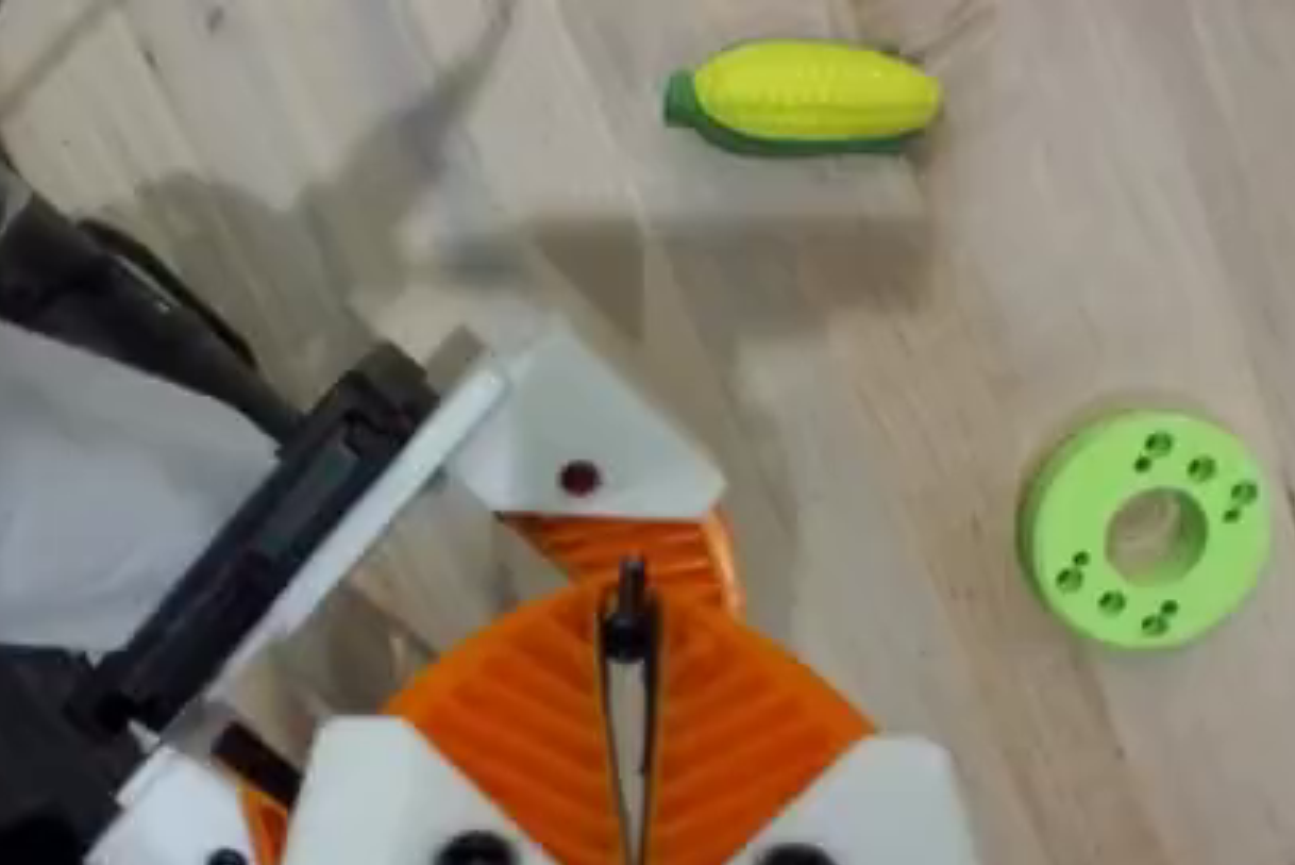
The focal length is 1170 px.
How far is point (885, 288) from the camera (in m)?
0.424
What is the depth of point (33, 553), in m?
0.208
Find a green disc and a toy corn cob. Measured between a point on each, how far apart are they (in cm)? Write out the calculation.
Green disc: pixel (1143, 515), depth: about 44.2 cm
Toy corn cob: pixel (789, 97), depth: about 37.9 cm
Gap in the image plane: about 19.6 cm
Depth gap = 44.2 - 37.9 = 6.3 cm
Total distance = sqrt(gap in the image plane^2 + depth gap^2) = sqrt(19.6^2 + 6.3^2) = 20.6 cm
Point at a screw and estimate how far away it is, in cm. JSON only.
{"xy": [228, 863], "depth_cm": 28.4}
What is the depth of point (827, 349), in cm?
42.9
